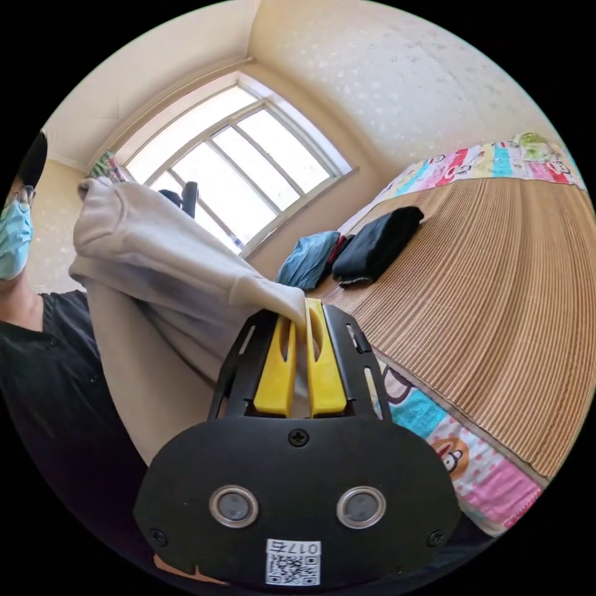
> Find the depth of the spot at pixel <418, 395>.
approximately 26.0cm
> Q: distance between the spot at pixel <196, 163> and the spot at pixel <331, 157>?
approximately 177.2cm
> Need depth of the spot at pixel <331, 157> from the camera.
approximately 182.1cm
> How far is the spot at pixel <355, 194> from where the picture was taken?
approximately 187.6cm
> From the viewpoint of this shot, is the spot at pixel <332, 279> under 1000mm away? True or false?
true
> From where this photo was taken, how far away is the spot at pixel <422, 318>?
approximately 36.0cm
